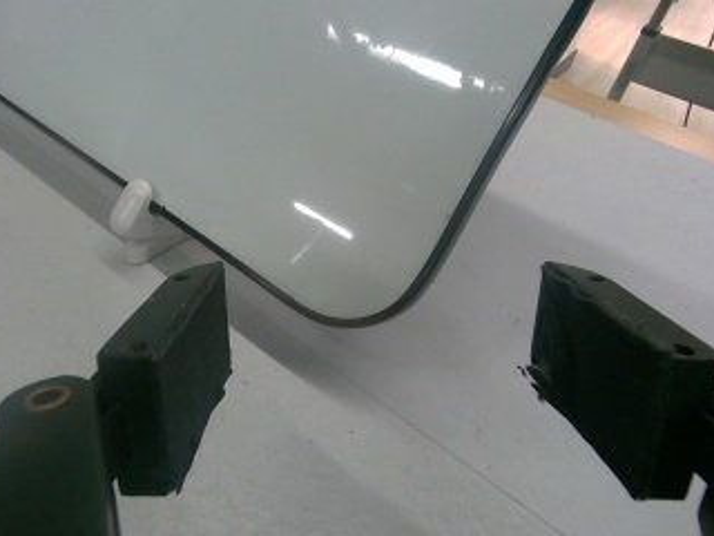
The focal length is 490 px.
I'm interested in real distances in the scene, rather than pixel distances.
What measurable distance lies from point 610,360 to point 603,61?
2.407m

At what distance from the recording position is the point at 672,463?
0.073m

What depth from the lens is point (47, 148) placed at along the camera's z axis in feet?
0.816

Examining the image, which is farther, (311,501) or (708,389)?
(311,501)

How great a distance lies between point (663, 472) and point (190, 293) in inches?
3.13

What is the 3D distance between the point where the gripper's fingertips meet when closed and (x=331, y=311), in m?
0.050

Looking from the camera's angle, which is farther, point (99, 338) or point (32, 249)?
point (32, 249)

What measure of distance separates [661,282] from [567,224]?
0.052 meters

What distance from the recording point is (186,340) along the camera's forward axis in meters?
0.075

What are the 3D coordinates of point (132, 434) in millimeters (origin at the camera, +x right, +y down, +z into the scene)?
(-32, 24, 67)

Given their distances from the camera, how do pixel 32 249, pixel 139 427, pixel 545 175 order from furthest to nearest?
pixel 545 175, pixel 32 249, pixel 139 427

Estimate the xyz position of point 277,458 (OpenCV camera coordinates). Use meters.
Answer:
(-0.025, 0.061, 0.154)

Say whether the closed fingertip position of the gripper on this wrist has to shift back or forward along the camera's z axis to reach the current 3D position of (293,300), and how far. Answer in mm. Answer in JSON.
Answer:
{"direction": "forward", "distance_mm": 53}

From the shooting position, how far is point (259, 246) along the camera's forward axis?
17.0 cm

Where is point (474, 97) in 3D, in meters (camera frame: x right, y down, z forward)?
(0.035, -0.051, 0.147)

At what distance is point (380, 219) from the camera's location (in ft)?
0.509

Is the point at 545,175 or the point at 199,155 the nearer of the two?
the point at 199,155

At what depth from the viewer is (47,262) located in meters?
0.196

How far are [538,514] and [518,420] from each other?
0.032m

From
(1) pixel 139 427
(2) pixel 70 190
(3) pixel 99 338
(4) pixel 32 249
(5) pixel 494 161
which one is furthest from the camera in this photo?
(2) pixel 70 190

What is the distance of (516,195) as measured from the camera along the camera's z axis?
277mm

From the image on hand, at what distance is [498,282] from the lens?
226 millimetres

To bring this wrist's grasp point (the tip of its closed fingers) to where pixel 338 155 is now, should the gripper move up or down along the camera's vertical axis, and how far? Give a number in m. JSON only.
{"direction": "up", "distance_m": 0.044}

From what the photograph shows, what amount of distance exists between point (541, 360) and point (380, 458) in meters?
0.078

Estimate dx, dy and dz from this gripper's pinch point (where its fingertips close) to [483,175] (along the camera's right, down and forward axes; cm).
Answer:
(3.3, -3.4, 3.2)

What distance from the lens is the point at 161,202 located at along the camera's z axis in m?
0.187
